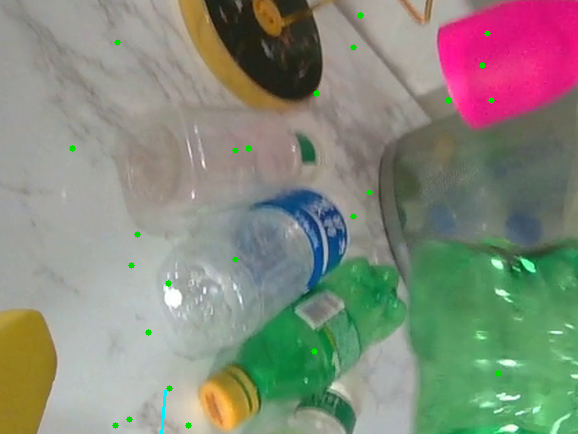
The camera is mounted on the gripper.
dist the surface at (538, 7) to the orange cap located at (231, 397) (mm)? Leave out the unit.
304
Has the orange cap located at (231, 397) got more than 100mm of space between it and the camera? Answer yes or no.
Yes
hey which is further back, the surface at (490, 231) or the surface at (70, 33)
surface at (490, 231)
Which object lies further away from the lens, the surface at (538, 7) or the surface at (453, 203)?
surface at (453, 203)
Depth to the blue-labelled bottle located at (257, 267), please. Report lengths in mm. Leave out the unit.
291
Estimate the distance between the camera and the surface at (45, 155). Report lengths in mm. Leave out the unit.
274
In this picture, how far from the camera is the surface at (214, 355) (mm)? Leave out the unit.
333
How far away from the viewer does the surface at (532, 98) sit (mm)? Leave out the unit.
351
